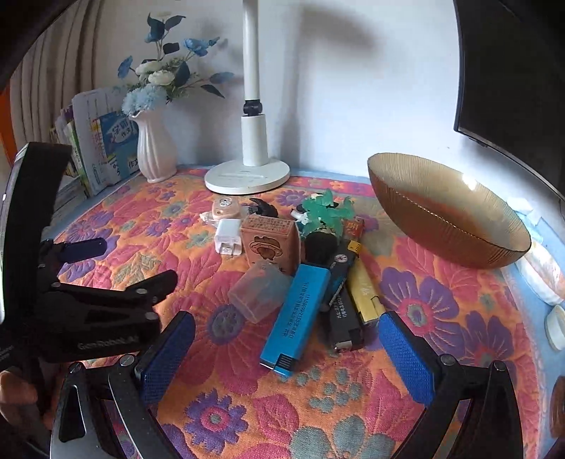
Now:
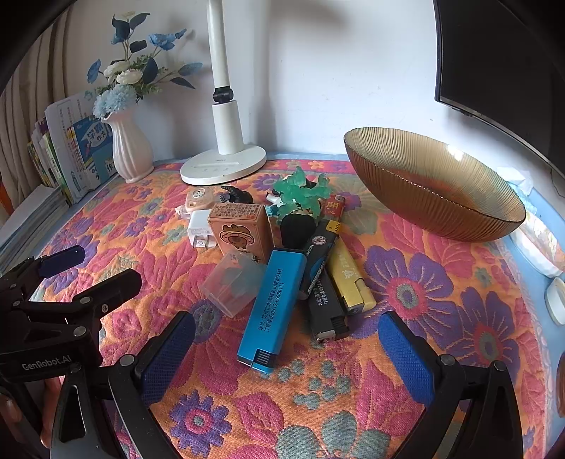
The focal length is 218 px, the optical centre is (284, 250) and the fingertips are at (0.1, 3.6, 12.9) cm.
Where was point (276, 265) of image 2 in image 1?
[303, 278]
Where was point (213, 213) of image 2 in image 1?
[246, 223]
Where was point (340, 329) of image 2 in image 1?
[356, 340]
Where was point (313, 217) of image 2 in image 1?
[336, 236]
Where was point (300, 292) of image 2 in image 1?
[322, 304]
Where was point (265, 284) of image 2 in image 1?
[291, 294]
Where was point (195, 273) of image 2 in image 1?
[220, 278]
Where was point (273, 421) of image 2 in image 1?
[288, 422]
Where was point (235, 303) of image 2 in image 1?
[260, 310]
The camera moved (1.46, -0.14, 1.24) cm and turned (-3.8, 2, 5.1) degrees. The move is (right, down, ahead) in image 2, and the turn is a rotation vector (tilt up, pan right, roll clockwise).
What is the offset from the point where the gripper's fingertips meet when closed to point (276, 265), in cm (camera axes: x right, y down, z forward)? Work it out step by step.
Match in image 1: (303, 278)
Lens distortion: small
Corrected for the turn = (303, 278) rotated by (3.8, -2, -5.1) degrees = (297, 262)
Parallax in x = 297 − 276 = 21 px
Pixels from centre = 297 − 284 = 13 px
Depth = (focal length × move right − pixels from centre × move ahead) ÷ parallax = (218 × 1.46 − 13 × 1.24) ÷ 21 = (318.28 − 16.12) ÷ 21 = 302.16 ÷ 21 = 14.4 cm
Right of the camera = (x − centre x) × depth ÷ focal length = (276 − 284) × 14.4 ÷ 218 = -0.5 cm
Down from the camera = (y − centre y) × depth ÷ focal length = (265 − 250) × 14.4 ÷ 218 = 1.0 cm
Offset = (right, down, depth) − fingertips = (-0.5, 1.0, 14.4) − (0.1, 3.6, 12.9) = (-0.6, -2.6, 1.5) cm
Between the fingers? no
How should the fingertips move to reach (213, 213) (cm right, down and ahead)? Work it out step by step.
Match in image 1: (246, 223)
Lens distortion: too large to triangulate
Estimated depth ≈ 15.5 cm
Right of the camera ≈ -5.3 cm
Down from the camera ≈ -2.8 cm
Offset = (right, down, depth) − fingertips = (-5.3, -2.8, 15.5) − (0.1, 3.6, 12.9) = (-5.4, -6.4, 2.6) cm
Between the fingers? no
